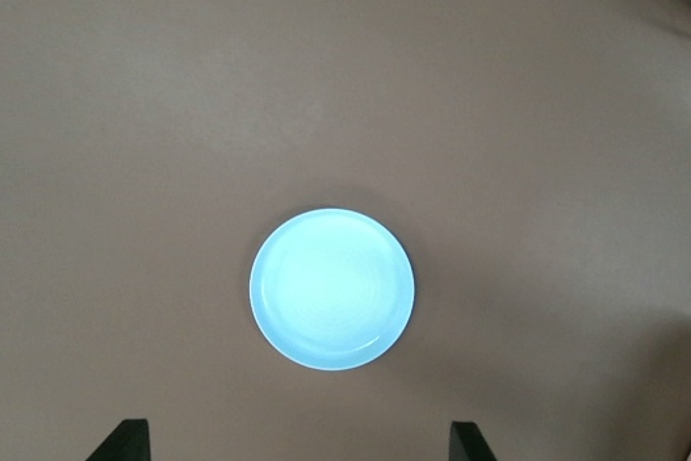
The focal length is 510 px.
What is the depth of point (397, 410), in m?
0.61
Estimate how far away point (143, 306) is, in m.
0.61
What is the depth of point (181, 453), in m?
0.63
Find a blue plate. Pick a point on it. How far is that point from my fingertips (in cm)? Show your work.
Where the fingertips would meet: pixel (299, 450), depth: about 16.4 cm
Blue plate: pixel (333, 288), depth: about 59.1 cm
Forward = object depth - fingertip depth = 59.1 - 16.4 = 42.7 cm
Right of the fingertips: about 1.2 cm
Down from the fingertips: about -2.7 cm
Total distance = sqrt(forward^2 + right^2 + down^2) = sqrt(42.7^2 + 1.2^2 + (-2.7)^2) = 42.8 cm
